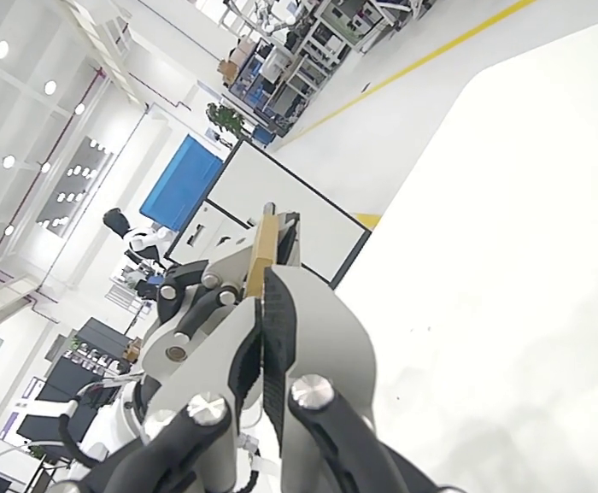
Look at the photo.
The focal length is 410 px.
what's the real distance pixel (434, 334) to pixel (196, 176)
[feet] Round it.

6 ft.

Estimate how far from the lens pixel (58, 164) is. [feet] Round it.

19 ft.

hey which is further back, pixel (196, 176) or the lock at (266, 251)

Pixel (196, 176).

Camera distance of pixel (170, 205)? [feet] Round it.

7 ft.

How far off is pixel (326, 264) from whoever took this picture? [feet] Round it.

7 ft.

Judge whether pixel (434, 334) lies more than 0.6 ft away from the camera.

Yes.

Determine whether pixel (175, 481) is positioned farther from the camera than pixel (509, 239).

No.

